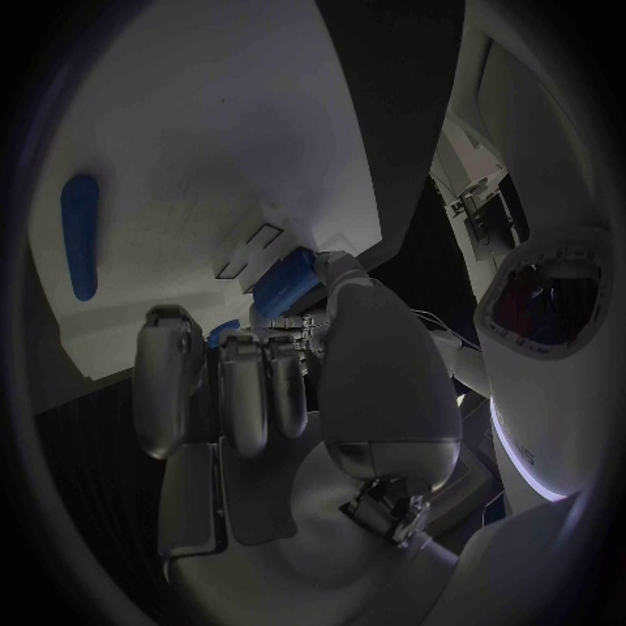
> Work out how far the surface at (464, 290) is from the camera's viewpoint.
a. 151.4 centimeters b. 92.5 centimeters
b
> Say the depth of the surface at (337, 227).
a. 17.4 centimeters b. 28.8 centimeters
a
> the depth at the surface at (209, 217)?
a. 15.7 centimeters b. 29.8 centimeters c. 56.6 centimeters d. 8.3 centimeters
d
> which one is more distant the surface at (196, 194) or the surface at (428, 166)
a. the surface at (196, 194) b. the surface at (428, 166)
b
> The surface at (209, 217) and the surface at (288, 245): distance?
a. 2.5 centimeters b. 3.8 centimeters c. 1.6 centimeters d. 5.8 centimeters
d
